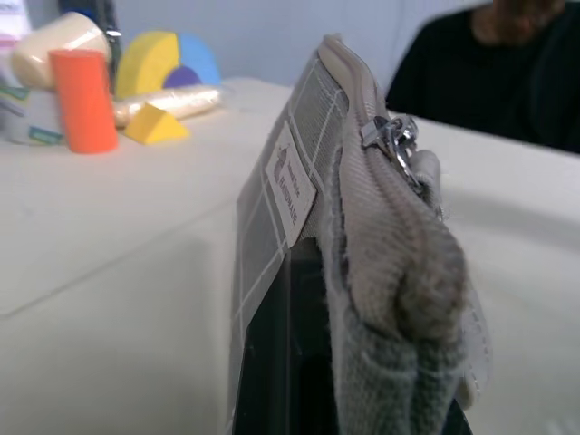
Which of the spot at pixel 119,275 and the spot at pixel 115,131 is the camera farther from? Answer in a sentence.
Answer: The spot at pixel 115,131 is further away.
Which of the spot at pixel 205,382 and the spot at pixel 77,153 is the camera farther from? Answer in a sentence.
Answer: The spot at pixel 77,153 is the more distant one.
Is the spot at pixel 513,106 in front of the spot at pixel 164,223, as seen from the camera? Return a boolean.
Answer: false
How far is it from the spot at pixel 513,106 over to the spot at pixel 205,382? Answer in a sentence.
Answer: The distance is about 93.0 centimetres.
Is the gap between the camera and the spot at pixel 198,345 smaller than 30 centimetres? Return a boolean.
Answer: true
